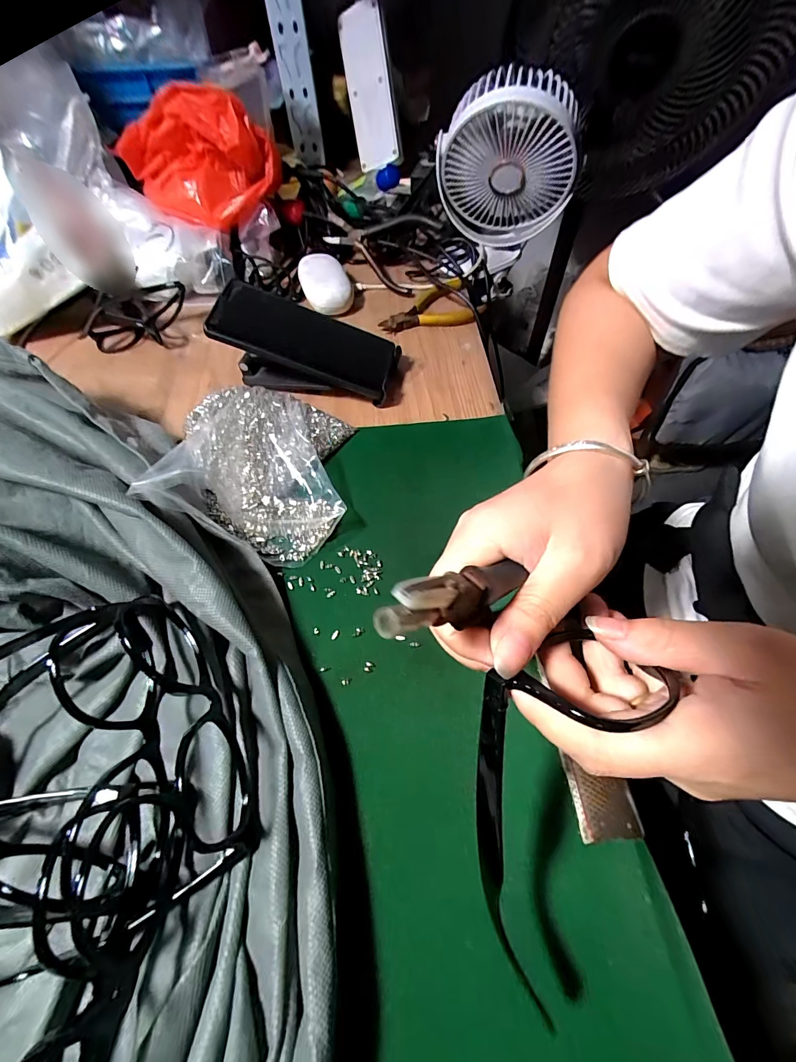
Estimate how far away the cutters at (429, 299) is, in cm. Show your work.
Endpoints: (378, 326), (468, 296)
Real size ≈ 11.1 cm
Size in pixels = sqrt((468 - 378)^2 + (326 - 296)^2) = 95 px
Focal length ≈ 400 px
Distance from the camera = focal length * real size / size in pixels = 400 * 11.1 / 95 = 46.7 cm
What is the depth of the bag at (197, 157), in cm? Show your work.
Endpoints: (155, 94), (264, 204)
Real size ≈ 18.4 cm
Size in pixels = sqrt((264 - 155)^2 + (204 - 94)^2) = 155 px
Distance from the camera = focal length * real size / size in pixels = 400 * 18.4 / 155 = 47.5 cm
